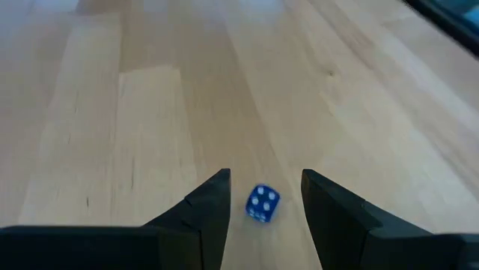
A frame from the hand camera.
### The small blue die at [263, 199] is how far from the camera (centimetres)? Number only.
12.3

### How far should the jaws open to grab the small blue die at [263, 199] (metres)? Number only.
0.014

